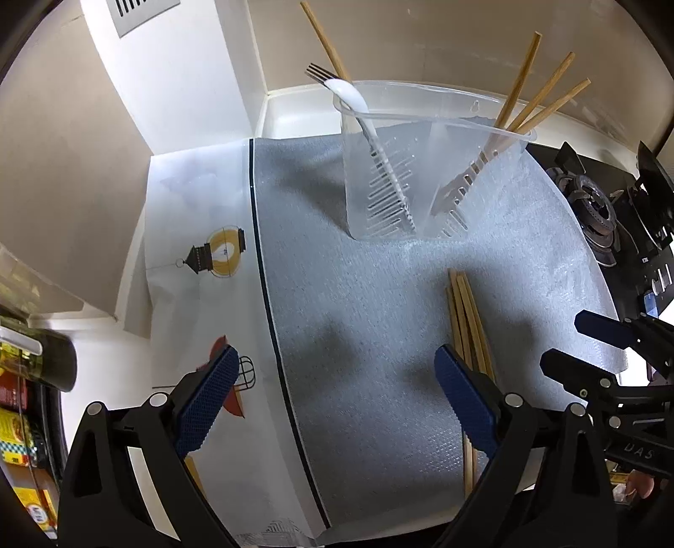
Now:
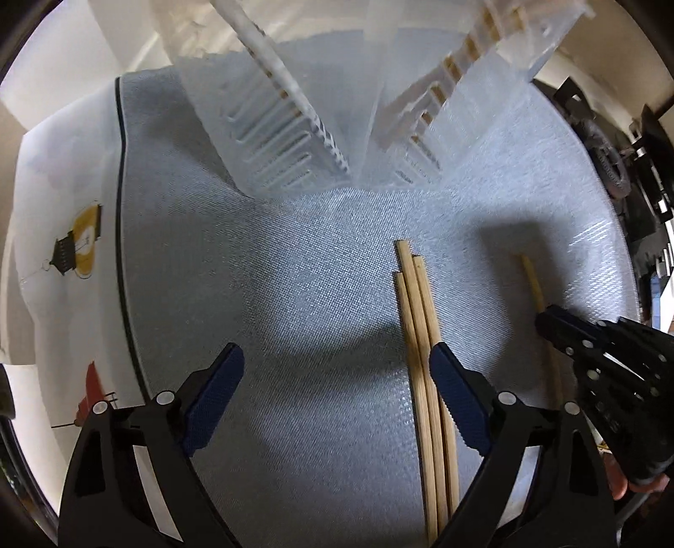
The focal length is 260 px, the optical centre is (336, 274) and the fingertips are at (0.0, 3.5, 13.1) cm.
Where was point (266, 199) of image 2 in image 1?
[368, 242]
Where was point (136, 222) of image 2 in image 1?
[275, 246]
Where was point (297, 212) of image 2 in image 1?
[387, 251]
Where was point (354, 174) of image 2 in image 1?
[418, 231]
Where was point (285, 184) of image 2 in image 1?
[381, 234]
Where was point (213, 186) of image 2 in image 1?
[332, 230]
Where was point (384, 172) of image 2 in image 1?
[435, 230]
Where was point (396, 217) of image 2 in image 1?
[441, 256]
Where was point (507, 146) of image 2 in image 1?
[511, 208]
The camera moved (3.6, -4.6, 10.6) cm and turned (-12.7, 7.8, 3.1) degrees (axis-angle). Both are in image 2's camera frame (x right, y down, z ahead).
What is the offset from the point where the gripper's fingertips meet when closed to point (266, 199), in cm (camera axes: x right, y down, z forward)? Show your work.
Match in image 1: (368, 242)
Lens distortion: small
Without the rotation = (368, 242) rotated by (12.7, -7.8, -3.1) degrees = (330, 180)
Parallax in x = 330 - 266 = 64 px
Pixels from centre = 330 - 336 = -6 px
Depth = (focal length × move right - pixels from centre × move ahead) / parallax = (260 × 3.6 - (-6) × 10.6) / 64 = (936 - (-63.6)) / 64 = 999.6 / 64 = 15.6 cm
Right of the camera ≈ -4.5 cm
Down from the camera ≈ -4.8 cm
Offset = (right, down, depth) - fingertips = (-4.5, -4.8, 15.6) - (0.0, 3.5, 13.1) = (-4.5, -8.3, 2.5) cm
Between the fingers? no
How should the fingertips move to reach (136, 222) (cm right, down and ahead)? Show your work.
Match in image 1: (275, 246)
Lens distortion: too large to triangulate
Depth by eye ≈ 14.1 cm
Right of the camera ≈ -14.3 cm
Down from the camera ≈ -3.7 cm
Offset = (right, down, depth) - fingertips = (-14.3, -3.7, 14.1) - (0.0, 3.5, 13.1) = (-14.3, -7.2, 1.0) cm
Between the fingers? no
